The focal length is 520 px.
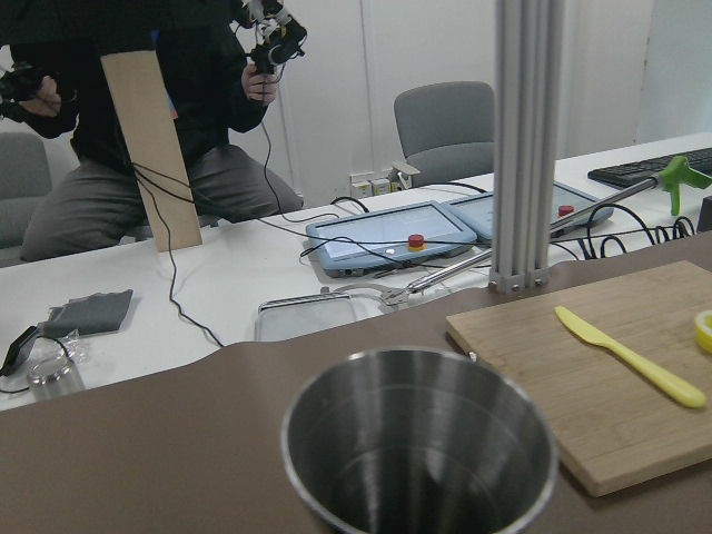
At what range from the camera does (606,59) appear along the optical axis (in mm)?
2281

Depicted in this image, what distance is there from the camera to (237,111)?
139.2 centimetres

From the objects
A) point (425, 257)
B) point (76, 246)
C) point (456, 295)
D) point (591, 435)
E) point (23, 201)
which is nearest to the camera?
point (591, 435)

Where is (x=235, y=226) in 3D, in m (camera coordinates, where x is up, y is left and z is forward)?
(0.101, 0.281, 1.199)

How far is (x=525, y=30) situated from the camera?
19.72 inches

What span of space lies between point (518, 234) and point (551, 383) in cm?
19.6

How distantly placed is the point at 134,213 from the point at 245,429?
1.016m

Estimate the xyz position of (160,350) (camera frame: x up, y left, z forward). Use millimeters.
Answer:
(-119, 288, 762)

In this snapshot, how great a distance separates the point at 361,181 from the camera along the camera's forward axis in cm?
261.3

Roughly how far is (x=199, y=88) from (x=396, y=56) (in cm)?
131.9

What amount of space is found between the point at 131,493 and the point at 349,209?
2.857 ft

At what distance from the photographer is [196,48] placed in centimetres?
133.3

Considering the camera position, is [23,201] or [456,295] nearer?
[456,295]

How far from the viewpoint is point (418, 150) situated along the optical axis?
210.4 cm

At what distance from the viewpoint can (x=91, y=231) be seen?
119.3cm

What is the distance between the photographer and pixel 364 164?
8.474 ft

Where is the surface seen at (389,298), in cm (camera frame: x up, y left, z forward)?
(-4.5, -5.3, 82.0)

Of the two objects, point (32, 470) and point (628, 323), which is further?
point (628, 323)

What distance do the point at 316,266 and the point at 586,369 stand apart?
1.924 feet

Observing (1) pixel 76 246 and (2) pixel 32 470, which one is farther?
(1) pixel 76 246

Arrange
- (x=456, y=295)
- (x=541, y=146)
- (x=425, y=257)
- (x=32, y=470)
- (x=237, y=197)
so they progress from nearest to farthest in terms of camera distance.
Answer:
(x=32, y=470) < (x=541, y=146) < (x=456, y=295) < (x=425, y=257) < (x=237, y=197)

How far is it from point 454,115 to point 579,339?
1.741 m

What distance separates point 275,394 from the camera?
19.53 inches
